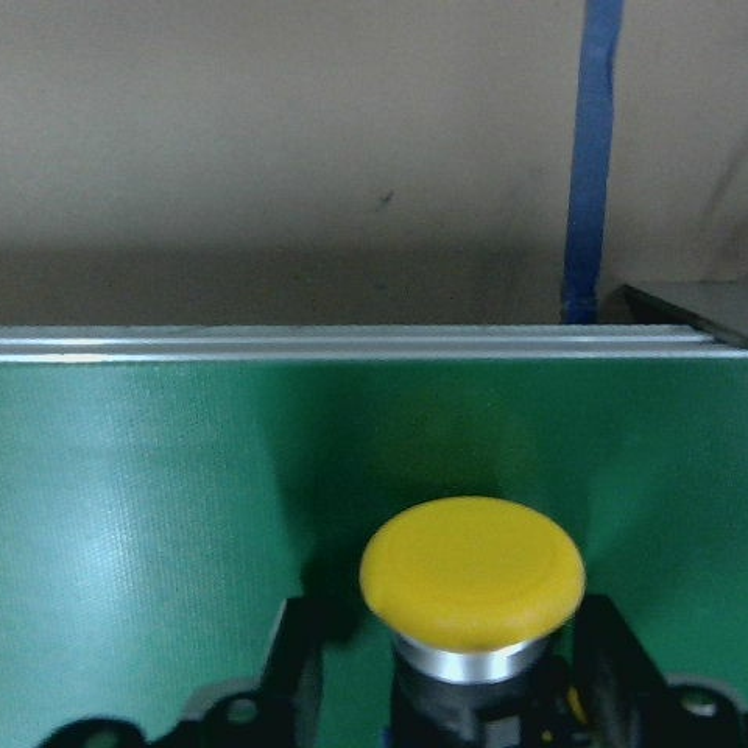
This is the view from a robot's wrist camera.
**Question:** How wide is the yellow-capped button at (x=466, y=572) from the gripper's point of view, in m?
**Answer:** 0.040 m, roughly.

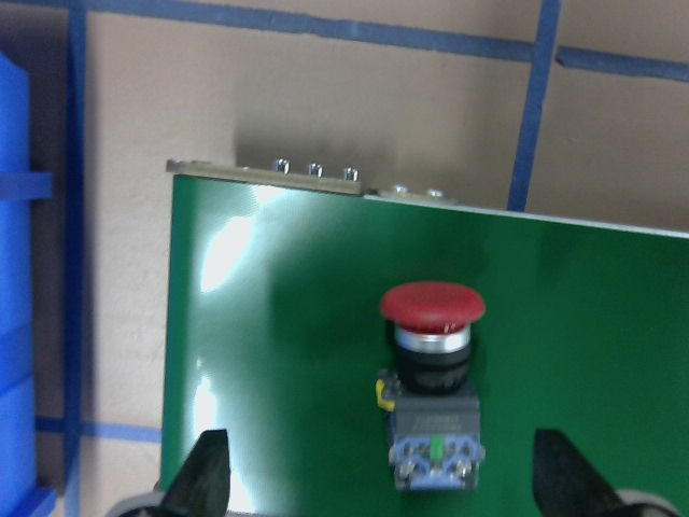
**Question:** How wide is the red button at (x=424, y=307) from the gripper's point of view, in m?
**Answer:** 0.021 m, roughly.

